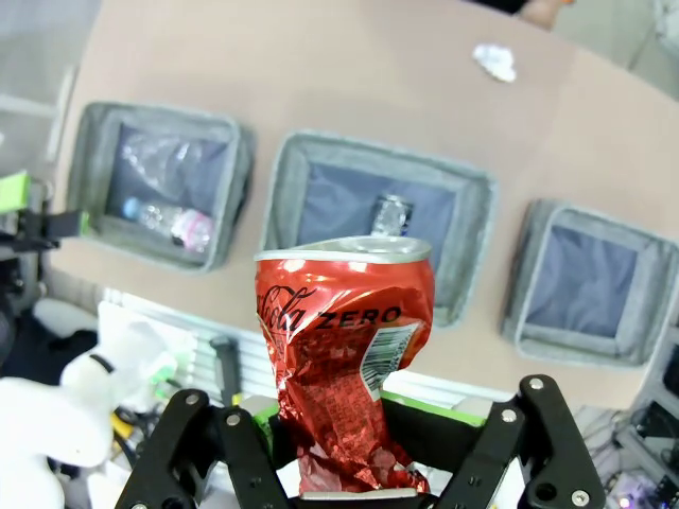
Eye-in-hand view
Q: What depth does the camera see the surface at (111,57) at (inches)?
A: 21.5 in.
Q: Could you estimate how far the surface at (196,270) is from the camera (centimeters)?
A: 51.0 cm.
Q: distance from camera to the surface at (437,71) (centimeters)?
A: 51.8 cm.
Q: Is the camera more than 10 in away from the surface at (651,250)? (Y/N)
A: Y.
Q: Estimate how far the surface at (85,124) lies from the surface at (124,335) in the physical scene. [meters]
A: 0.429 m.
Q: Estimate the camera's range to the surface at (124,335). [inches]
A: 28.1 in.
